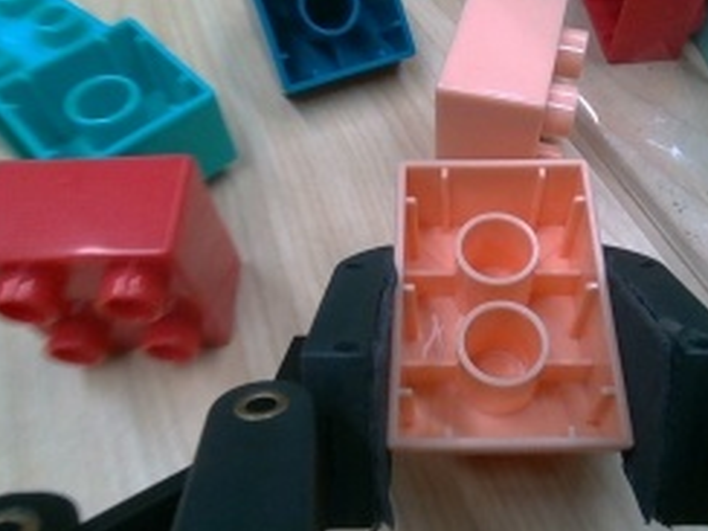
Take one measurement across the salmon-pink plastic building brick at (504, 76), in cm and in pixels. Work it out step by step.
True size ≈ 2.4 cm
Edges: (445, 67), (574, 87)
Apparent size = sqrt((574 - 445)^2 + (87 - 67)^2) = 131 px
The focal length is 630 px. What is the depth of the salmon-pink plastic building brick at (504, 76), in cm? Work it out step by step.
Distance from the camera = focal length * true size / apparent size = 630 * 2.4 / 131 = 11.5 cm
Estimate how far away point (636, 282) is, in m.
0.082
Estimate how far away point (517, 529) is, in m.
0.099
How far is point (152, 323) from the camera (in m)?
0.103
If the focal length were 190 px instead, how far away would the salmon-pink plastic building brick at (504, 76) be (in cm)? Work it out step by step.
Distance from the camera = focal length * true size / apparent size = 190 * 2.4 / 131 = 3.5 cm
